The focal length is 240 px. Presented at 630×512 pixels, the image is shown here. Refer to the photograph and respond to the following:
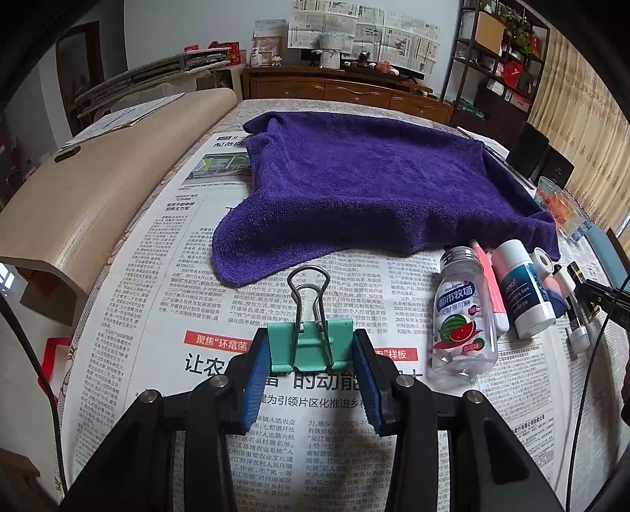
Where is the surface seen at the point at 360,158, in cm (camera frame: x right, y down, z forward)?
(5.5, -13.1, 24.9)

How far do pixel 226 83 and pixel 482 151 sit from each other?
198.9 centimetres

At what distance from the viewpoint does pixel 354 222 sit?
6.00 inches

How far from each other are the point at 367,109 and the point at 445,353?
517mm

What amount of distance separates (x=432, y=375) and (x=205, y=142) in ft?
1.201

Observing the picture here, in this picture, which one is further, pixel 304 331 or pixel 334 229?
pixel 334 229

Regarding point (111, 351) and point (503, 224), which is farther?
point (503, 224)

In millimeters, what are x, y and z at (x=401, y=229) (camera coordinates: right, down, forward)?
(60, -30, 152)

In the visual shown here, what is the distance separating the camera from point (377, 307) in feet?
0.468

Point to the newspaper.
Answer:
(157,315)

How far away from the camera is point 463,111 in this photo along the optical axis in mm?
1549

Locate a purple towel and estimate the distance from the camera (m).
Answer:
(374, 184), 0.218 m

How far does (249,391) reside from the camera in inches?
2.81

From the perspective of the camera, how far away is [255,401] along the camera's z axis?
0.078 metres

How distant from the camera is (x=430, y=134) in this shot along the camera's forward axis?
0.933 ft

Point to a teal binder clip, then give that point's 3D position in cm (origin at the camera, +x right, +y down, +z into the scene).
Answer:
(310, 347), at (0.0, 3.6, 11.7)

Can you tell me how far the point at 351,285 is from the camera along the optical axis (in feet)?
0.499

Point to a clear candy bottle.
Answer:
(460, 315)

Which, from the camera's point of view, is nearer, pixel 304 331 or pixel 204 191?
pixel 304 331

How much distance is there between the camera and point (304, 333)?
0.382 feet

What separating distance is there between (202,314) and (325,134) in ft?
0.857
